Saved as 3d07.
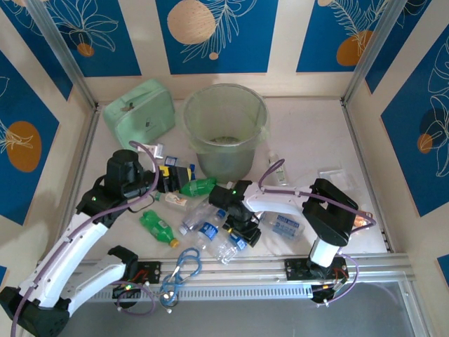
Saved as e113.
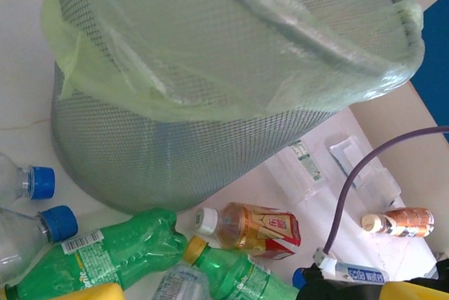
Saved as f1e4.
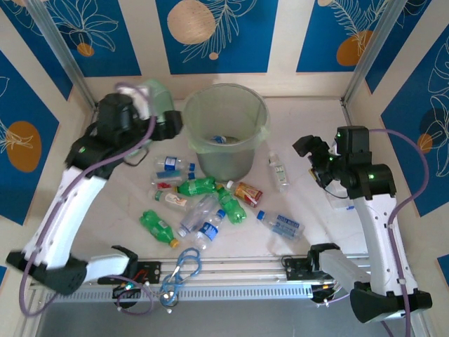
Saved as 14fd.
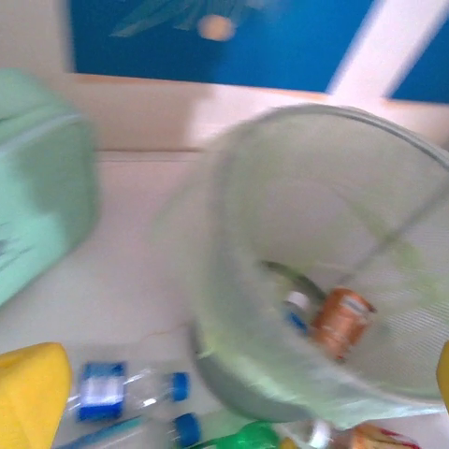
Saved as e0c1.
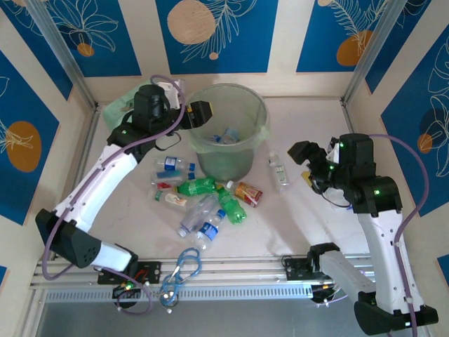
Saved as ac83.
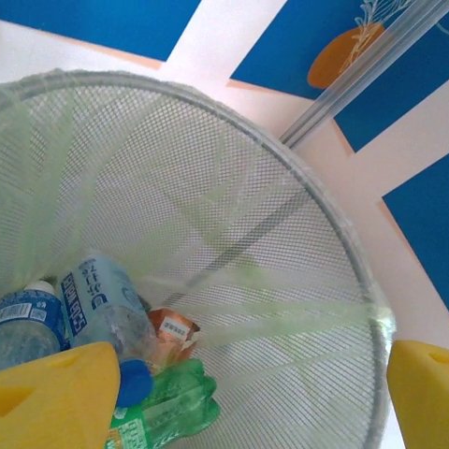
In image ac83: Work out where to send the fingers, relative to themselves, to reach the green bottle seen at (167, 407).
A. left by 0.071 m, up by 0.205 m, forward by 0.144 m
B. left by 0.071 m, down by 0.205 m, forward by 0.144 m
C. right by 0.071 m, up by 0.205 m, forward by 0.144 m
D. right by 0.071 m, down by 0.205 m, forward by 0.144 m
B

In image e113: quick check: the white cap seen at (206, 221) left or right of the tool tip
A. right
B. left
B

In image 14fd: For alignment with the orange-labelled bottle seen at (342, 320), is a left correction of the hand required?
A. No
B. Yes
A

